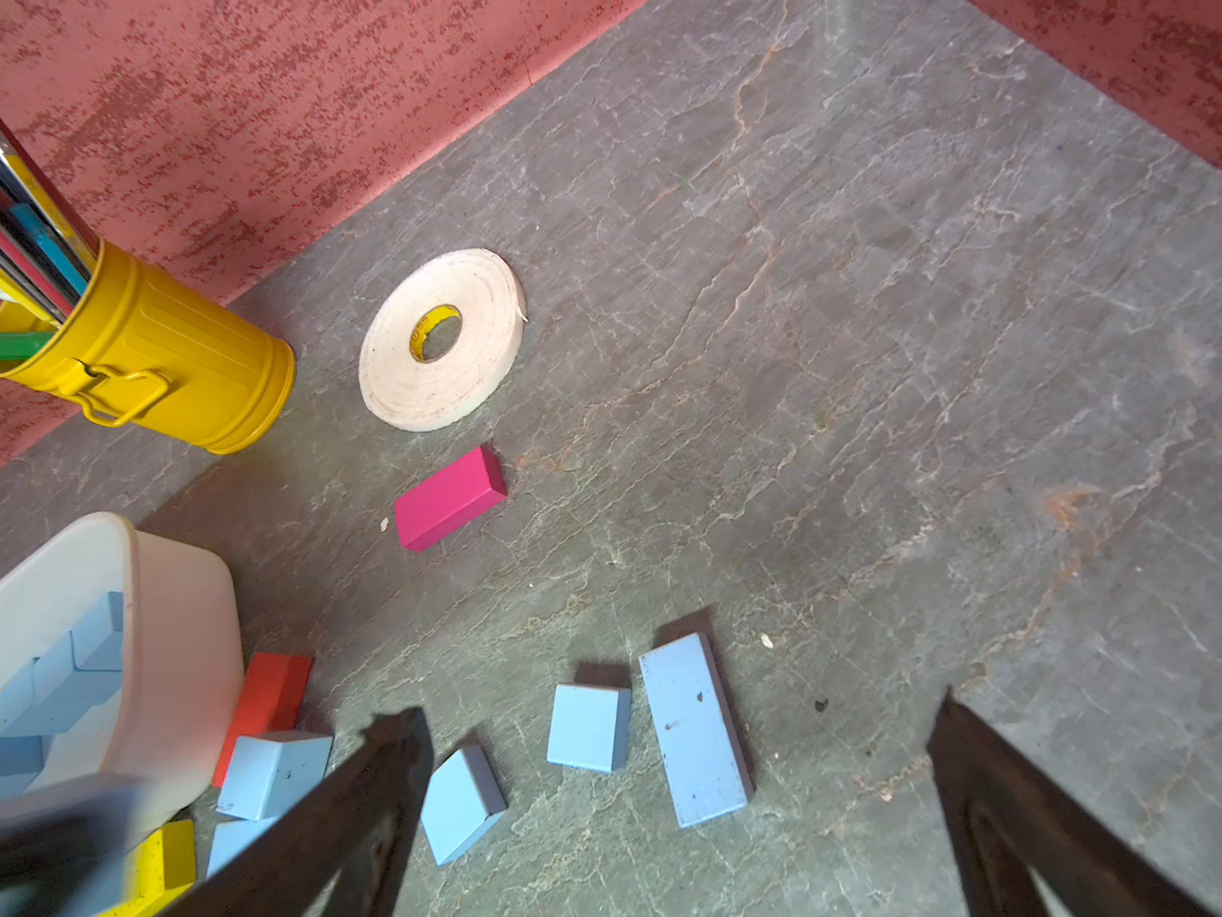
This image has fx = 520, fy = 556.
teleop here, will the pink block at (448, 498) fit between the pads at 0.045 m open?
yes
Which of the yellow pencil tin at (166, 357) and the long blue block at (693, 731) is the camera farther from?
the yellow pencil tin
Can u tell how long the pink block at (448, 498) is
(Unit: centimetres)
6.5 cm
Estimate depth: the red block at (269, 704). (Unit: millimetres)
271 mm
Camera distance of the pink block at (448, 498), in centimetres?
28.1 cm
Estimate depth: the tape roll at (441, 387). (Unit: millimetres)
318 mm
